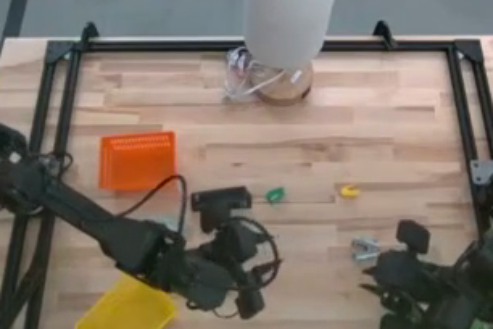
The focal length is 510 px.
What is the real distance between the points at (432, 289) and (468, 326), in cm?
7.7
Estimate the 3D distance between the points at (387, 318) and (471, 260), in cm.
16.8
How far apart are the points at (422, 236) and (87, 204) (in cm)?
51.3
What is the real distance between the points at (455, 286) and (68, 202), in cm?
51.9
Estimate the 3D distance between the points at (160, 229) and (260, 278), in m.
0.171
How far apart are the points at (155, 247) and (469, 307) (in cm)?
42.4
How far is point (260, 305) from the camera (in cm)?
74.0
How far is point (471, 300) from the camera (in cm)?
66.3
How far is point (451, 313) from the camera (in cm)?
64.5
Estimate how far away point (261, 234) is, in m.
0.841
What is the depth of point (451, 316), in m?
0.640
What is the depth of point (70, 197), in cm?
67.6
